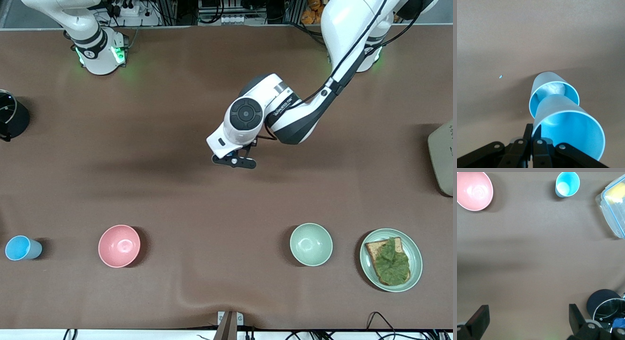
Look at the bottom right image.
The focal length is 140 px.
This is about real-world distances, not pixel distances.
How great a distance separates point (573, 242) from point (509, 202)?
0.960ft

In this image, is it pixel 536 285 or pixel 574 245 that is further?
pixel 536 285

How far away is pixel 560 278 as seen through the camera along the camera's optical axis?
58.7 cm

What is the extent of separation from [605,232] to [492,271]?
1.619 feet

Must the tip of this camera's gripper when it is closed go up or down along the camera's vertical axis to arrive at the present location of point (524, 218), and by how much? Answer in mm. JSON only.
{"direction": "up", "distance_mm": 207}

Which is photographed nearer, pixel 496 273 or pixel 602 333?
pixel 602 333

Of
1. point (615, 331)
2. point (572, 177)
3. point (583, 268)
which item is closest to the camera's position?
point (615, 331)

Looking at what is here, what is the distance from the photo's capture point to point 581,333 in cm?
9.5

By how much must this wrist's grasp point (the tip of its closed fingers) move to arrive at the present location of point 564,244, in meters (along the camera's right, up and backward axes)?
(0.109, 0.107, -0.389)

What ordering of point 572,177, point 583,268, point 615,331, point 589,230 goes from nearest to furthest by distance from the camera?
1. point 615,331
2. point 572,177
3. point 589,230
4. point 583,268

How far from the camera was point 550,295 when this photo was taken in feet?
1.987

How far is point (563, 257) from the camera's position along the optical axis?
565 millimetres

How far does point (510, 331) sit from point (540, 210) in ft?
1.876

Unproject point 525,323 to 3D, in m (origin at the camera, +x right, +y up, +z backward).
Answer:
(-0.072, -0.321, -0.636)

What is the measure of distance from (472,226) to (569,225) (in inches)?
15.05

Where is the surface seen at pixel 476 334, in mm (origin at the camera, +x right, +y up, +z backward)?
(-57, -70, -118)

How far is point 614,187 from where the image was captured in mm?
451

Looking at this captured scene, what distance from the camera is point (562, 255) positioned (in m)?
0.563

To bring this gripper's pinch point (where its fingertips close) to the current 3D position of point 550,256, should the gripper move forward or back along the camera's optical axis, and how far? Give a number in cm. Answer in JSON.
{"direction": "forward", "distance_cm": 39.9}

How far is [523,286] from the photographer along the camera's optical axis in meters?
0.590

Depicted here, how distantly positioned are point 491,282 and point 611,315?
21.53 inches

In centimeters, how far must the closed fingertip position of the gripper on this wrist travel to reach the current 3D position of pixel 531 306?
48.2

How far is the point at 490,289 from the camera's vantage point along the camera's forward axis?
586 mm

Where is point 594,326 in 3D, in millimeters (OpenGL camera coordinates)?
(40, -54, -102)

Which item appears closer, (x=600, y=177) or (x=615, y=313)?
(x=600, y=177)

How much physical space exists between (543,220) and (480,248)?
27.4 centimetres

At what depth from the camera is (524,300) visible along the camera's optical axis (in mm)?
606
